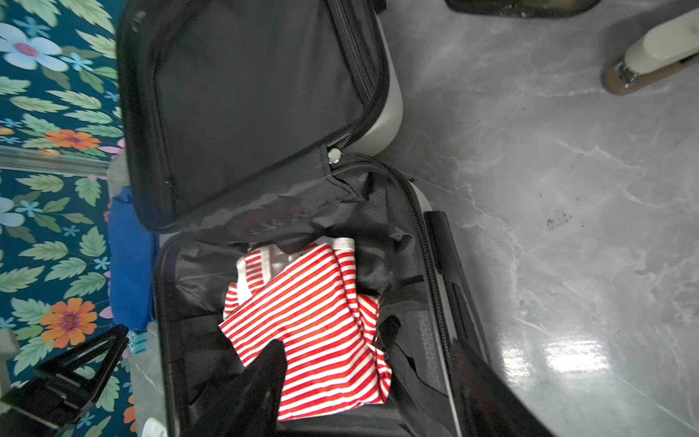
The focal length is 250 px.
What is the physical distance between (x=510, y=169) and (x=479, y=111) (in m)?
0.064

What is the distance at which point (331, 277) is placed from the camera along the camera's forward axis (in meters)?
0.277

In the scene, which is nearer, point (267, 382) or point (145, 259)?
point (267, 382)

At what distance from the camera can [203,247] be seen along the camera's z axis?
334mm

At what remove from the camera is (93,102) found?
0.538 meters

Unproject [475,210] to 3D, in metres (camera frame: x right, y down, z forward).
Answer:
(0.114, -0.002, 0.250)

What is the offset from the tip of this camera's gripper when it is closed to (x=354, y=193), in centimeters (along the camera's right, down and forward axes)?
(-0.7, -6.5, 11.3)

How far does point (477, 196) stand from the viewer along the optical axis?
0.818 feet

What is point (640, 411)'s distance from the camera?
0.630 feet

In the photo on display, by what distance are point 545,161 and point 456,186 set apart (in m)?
0.079

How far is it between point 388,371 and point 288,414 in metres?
0.147

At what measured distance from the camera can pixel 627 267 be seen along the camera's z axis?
197mm

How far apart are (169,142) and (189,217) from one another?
0.128m

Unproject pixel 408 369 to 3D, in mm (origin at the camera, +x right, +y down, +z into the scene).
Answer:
(41, 136, 226)

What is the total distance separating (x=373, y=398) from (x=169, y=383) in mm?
266

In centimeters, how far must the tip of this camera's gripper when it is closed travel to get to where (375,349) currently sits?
18.7

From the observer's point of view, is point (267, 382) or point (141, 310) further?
point (141, 310)

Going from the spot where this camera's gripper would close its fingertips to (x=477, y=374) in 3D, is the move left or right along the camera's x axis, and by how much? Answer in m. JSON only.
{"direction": "right", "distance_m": 0.034}

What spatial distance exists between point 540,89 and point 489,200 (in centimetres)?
10.5

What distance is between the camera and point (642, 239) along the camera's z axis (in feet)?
0.634

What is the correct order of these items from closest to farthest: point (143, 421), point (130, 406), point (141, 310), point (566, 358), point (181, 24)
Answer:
point (566, 358), point (181, 24), point (141, 310), point (143, 421), point (130, 406)

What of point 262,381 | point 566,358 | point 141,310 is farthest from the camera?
point 141,310

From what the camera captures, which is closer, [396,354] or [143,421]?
[396,354]

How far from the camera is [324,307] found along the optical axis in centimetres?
27.6

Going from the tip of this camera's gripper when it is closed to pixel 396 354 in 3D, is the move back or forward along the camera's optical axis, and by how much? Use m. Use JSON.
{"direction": "forward", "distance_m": 0.147}

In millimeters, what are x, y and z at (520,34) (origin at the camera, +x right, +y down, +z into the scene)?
(150, -161, 236)

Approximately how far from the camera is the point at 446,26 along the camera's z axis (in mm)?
267
